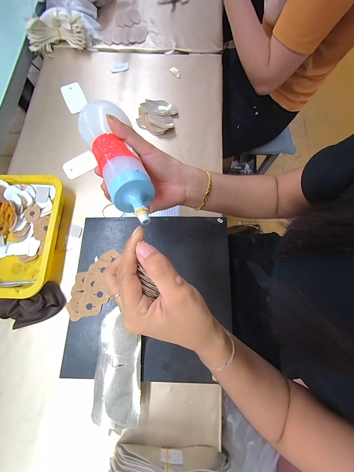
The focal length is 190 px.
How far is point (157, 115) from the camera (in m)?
0.477
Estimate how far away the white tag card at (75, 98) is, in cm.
51.3
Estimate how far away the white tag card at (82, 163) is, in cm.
45.7
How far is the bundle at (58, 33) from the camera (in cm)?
53.4
